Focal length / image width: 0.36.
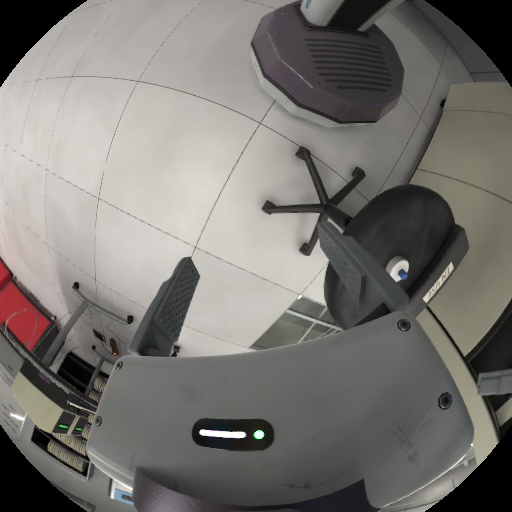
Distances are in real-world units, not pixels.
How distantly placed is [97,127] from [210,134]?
617 millimetres

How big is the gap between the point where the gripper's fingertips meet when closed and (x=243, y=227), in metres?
0.660

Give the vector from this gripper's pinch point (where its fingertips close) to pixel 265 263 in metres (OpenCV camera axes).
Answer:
(0.047, 0.040, 0.740)

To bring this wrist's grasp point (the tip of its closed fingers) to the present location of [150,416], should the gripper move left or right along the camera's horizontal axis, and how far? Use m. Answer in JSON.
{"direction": "left", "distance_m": 0.027}

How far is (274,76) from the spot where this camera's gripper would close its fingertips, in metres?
0.549

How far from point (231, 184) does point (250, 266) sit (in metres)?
0.396

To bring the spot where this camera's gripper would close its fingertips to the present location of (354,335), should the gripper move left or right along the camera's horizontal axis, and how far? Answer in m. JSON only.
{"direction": "right", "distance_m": 0.027}

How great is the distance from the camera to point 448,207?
0.600ft

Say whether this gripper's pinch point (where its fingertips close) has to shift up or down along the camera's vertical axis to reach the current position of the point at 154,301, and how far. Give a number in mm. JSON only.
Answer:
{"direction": "down", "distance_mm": 32}

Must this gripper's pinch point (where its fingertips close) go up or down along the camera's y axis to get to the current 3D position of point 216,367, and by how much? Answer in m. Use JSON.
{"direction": "down", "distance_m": 0.034}

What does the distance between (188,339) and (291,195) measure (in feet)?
3.873

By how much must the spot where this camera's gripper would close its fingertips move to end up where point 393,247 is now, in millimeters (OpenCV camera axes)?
(201, -9, 71)

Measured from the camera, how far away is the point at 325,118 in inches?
17.52

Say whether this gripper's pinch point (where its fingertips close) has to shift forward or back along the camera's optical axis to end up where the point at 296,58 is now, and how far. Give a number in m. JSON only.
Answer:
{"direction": "forward", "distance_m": 0.133}

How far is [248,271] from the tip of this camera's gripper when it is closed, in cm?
76.6

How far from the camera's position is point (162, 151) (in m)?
0.611

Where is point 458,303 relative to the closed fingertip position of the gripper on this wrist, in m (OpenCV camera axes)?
(0.537, 0.129, 0.116)

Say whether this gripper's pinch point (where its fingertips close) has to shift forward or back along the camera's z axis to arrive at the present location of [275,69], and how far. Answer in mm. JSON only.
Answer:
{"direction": "forward", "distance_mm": 176}

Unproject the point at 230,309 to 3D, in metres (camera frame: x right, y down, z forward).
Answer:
(-0.149, 0.312, 1.039)

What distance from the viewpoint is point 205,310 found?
104.4 centimetres
